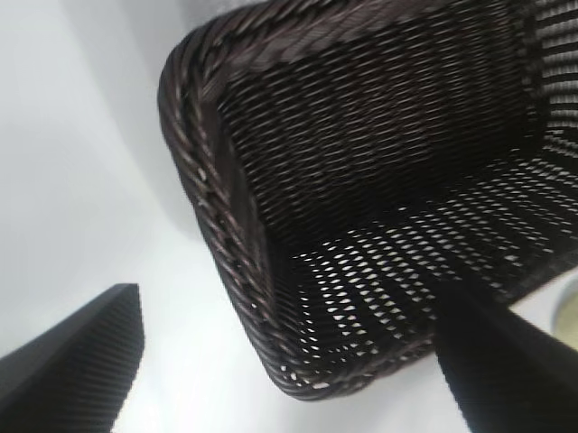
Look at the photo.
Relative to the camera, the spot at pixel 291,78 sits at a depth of 29cm.
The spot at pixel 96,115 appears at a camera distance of 27cm.
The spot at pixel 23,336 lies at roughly 28cm from the camera.
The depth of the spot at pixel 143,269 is 30cm.
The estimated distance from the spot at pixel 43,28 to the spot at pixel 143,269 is 15cm.
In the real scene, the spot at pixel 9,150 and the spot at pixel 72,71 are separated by 6cm, point to point.
